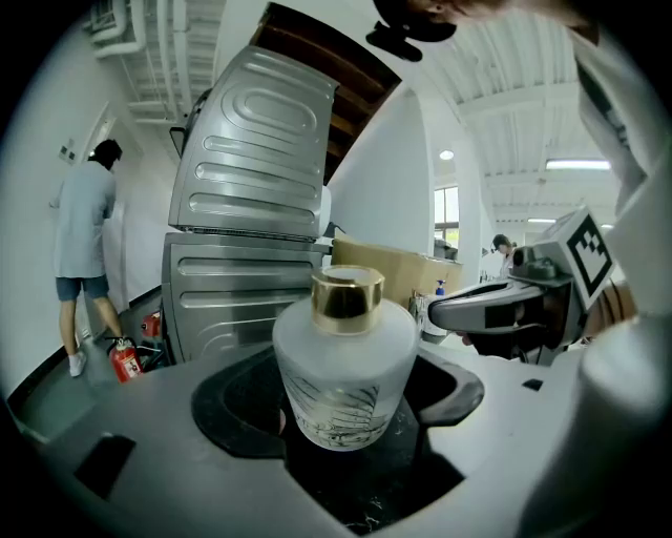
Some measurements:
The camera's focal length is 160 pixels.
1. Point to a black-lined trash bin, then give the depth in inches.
not visible
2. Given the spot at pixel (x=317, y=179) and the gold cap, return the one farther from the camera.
the spot at pixel (x=317, y=179)
